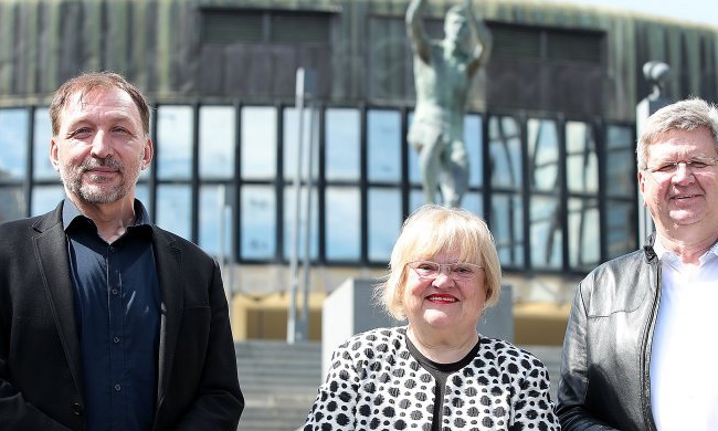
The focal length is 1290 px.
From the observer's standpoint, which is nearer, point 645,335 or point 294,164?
point 645,335

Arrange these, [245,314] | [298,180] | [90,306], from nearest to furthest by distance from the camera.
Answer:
[90,306], [298,180], [245,314]

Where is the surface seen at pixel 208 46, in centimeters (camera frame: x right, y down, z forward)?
(-350, -391, 3021)

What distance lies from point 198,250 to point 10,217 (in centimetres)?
2658

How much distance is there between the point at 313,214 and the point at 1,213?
23.7ft

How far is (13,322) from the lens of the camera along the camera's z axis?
350 centimetres

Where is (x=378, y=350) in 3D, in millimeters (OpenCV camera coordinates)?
(56, 391, 3726)

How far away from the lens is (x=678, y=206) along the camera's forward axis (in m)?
3.84

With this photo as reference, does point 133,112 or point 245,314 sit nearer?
point 133,112

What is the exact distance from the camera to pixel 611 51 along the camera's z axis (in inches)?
1244

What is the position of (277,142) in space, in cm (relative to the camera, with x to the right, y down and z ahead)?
(-187, -169, 2988)

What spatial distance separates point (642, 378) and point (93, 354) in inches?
60.9

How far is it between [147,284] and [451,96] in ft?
33.2

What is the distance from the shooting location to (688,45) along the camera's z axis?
32356mm

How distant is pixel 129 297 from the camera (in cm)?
361

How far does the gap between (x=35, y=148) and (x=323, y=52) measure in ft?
23.1

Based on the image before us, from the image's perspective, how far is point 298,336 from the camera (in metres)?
23.1

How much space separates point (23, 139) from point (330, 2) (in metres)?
7.83

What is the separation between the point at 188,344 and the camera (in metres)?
3.62

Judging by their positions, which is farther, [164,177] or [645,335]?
[164,177]

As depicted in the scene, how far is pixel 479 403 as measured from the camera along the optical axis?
3.61 meters

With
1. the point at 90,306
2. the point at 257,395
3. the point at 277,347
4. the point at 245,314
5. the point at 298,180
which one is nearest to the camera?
the point at 90,306

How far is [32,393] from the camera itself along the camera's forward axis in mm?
3435
